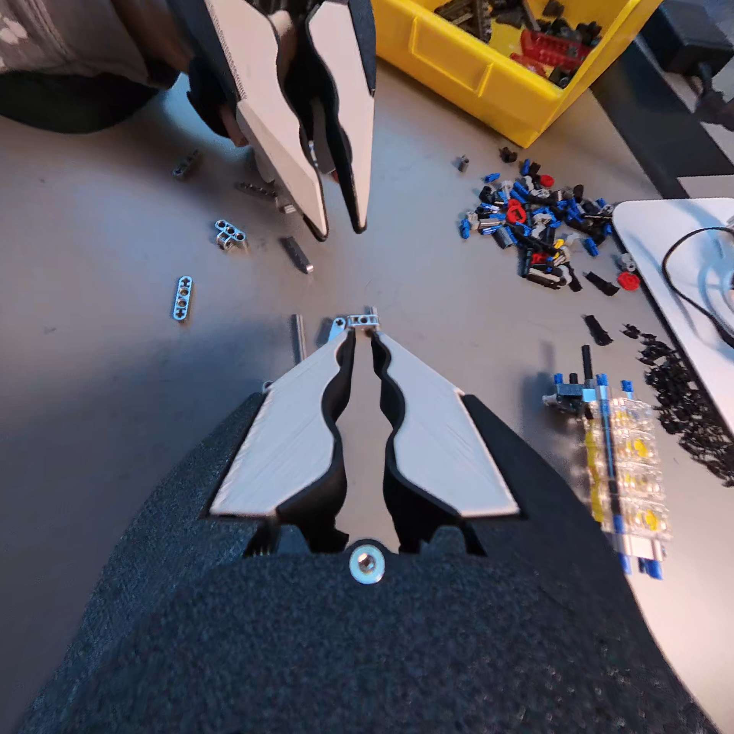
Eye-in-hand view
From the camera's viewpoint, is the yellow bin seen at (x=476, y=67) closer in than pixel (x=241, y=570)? No.
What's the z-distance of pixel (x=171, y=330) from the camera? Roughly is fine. 19 centimeters.
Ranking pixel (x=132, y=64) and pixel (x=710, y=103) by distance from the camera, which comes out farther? Pixel (x=710, y=103).
